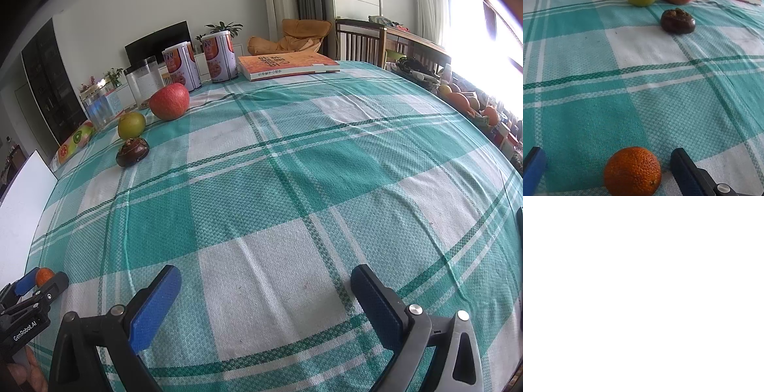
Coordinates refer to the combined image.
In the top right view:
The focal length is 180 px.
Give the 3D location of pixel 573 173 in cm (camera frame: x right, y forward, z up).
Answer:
(-4.3, 10.5, -4.8)

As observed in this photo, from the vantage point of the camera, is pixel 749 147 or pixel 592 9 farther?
pixel 592 9

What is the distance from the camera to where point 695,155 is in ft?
0.412

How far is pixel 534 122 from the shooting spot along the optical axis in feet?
0.400

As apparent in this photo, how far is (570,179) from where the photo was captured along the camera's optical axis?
0.102m

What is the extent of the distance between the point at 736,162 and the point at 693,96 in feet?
0.224

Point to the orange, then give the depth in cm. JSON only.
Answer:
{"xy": [632, 175], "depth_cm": 8.8}

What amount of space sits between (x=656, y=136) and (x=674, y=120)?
0.068ft

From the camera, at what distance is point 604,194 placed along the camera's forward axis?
0.100m

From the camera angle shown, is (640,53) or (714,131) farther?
(640,53)

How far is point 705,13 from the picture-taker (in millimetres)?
292

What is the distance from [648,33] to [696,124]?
0.129 m

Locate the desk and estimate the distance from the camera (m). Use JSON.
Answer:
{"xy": [579, 69], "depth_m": 0.162}

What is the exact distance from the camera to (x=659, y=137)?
0.131 meters

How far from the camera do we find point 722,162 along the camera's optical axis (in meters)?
0.125

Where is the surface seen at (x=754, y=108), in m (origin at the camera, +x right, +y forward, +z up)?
(0.116, 0.165, -0.010)

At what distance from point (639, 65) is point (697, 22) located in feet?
0.485

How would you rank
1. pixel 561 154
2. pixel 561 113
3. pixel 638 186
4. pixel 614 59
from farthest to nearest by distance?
pixel 614 59 → pixel 561 113 → pixel 561 154 → pixel 638 186

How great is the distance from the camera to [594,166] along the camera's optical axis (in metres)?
0.110
